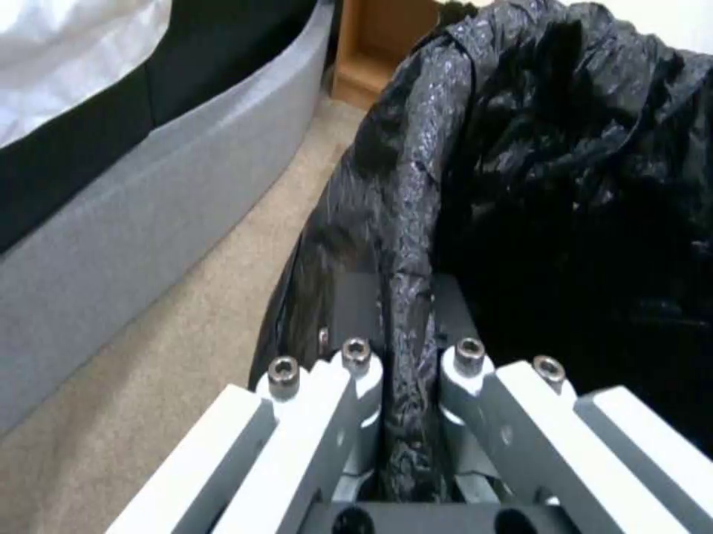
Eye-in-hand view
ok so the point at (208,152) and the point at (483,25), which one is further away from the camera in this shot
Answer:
The point at (208,152).
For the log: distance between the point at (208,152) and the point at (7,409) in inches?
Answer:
12.9 inches.
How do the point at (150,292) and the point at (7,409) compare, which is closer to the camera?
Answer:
The point at (7,409).
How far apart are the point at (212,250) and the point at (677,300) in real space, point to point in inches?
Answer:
24.2 inches.
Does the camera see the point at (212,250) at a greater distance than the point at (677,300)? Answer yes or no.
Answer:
Yes.
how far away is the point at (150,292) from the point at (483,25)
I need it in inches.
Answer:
21.1 inches.
